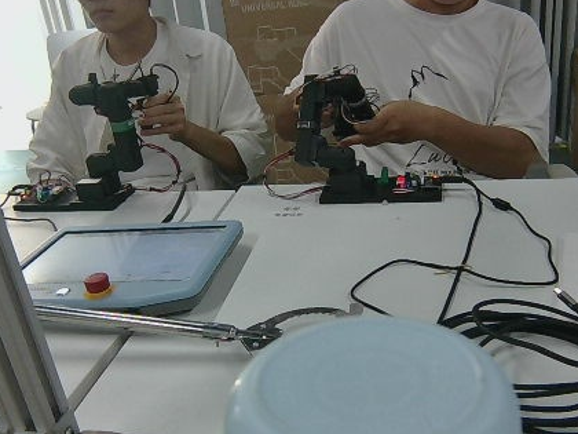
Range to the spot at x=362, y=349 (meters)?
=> approx. 0.131 m
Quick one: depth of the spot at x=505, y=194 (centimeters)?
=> approx. 99.4 cm
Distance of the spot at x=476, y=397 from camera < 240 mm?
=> yes
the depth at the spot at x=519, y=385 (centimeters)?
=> approx. 56.3 cm
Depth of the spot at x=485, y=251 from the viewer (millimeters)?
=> approx. 842 mm
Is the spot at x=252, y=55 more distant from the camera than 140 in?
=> no
